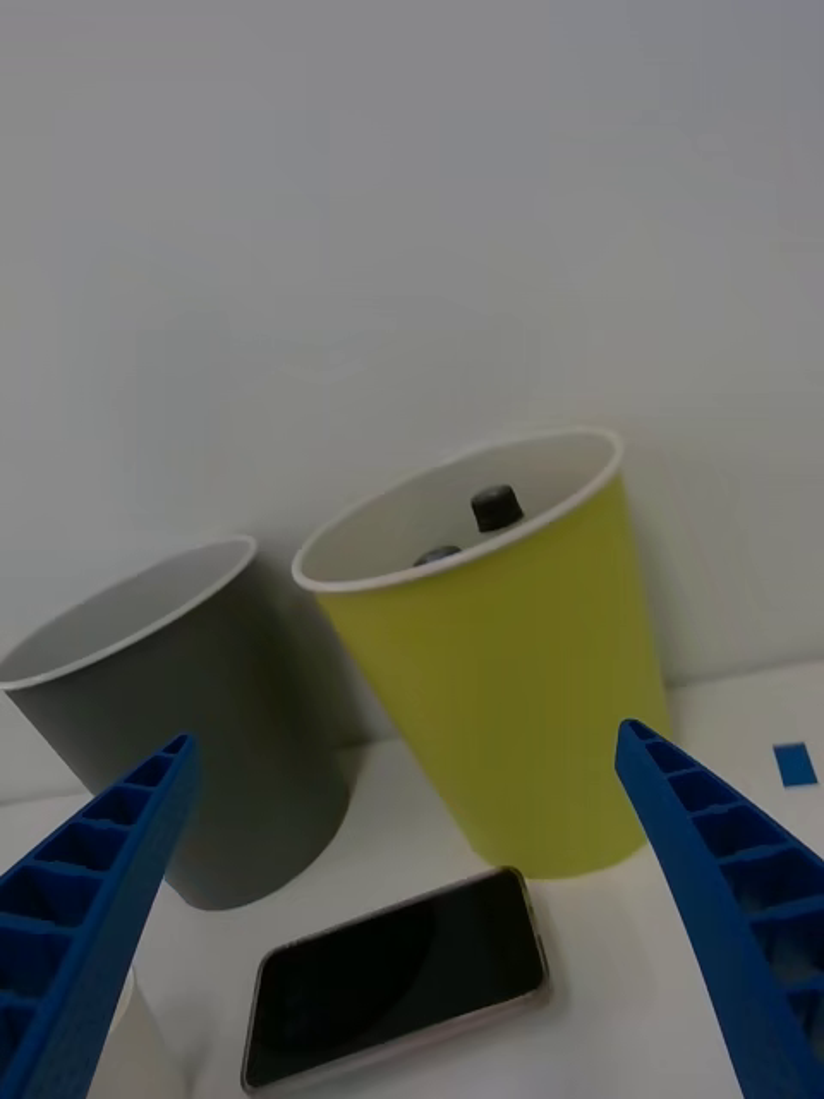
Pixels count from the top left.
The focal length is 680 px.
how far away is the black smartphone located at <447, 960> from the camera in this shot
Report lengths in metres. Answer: 0.342
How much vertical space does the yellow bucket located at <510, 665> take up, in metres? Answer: 0.228
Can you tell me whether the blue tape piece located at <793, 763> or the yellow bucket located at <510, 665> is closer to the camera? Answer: yellow bucket
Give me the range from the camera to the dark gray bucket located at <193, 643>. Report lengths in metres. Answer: 0.428
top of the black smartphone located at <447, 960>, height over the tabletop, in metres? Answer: 0.039
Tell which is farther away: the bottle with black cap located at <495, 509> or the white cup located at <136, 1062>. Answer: bottle with black cap
